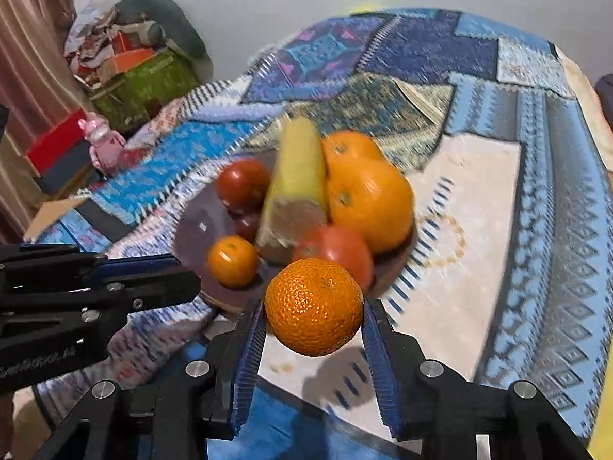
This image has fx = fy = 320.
Depth comparison of the dark brown plate and the large orange @ x=312, y=300: the farther is the dark brown plate.
Width-wise, the large orange @ x=312, y=300 comes in at 3.5 cm.
The distance from the camera to the tomato @ x=338, y=244 is 17.2 cm.
